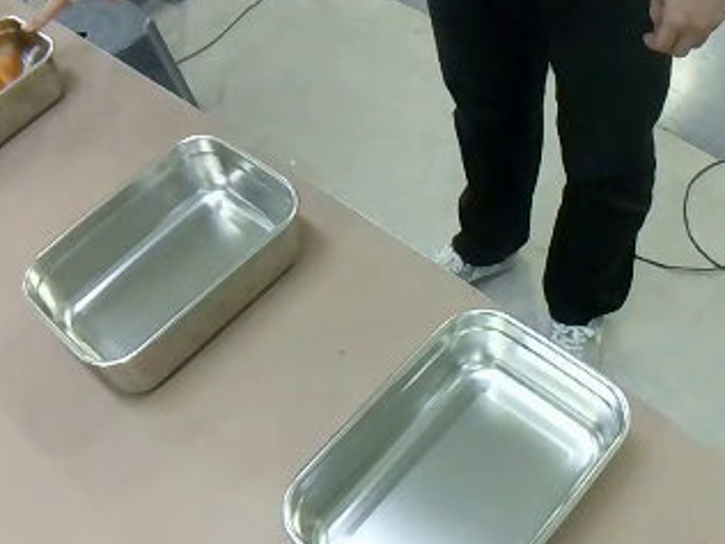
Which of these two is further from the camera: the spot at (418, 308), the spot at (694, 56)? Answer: the spot at (694, 56)
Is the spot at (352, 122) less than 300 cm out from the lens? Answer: yes
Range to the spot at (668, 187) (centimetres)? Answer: 179 cm
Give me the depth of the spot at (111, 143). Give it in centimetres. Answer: 71 cm
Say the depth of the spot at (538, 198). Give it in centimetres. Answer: 182 cm
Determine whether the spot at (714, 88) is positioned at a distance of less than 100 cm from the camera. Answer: no
